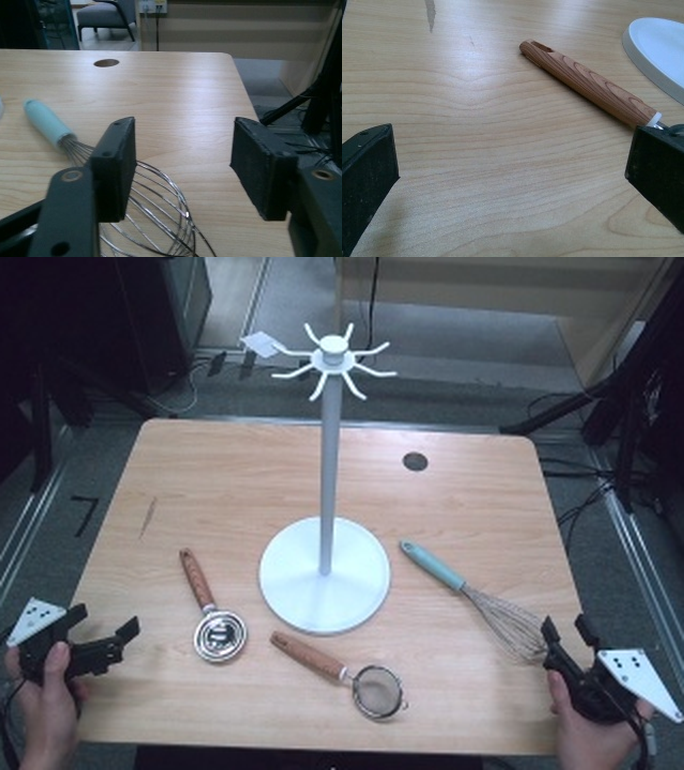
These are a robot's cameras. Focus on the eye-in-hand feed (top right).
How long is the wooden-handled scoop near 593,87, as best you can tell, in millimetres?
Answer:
117
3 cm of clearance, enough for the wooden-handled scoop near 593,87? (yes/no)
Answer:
Yes
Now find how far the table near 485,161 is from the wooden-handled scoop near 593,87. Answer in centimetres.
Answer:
11
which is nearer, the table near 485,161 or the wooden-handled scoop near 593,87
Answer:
table
